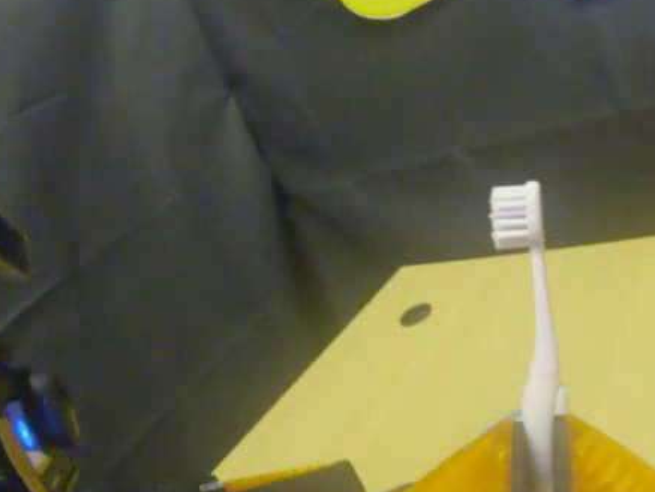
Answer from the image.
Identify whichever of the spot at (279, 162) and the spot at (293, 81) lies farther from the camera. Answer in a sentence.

Of the spot at (279, 162) and the spot at (293, 81), the camera is farther from the spot at (279, 162).

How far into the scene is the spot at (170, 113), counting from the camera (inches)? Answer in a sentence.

The spot at (170, 113) lies at roughly 40.0 inches from the camera.

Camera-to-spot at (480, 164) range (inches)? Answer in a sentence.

The spot at (480, 164) has a depth from the camera of 28.3 inches.

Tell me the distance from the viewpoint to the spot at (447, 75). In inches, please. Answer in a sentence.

In this image, the depth of the spot at (447, 75) is roughly 26.5 inches.

